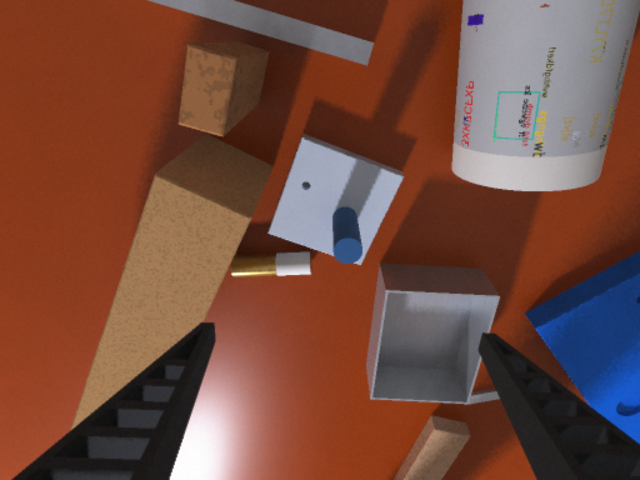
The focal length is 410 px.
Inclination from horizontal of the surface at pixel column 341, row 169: 0 degrees
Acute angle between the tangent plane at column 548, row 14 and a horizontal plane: 22 degrees
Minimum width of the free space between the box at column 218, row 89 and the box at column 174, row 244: 1 inch
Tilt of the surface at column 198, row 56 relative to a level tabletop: 1 degree
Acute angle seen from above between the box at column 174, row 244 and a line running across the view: 63 degrees
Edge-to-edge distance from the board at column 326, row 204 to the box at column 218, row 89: 1 inch
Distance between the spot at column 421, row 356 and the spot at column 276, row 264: 5 inches
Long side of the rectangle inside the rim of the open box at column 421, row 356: 3 inches
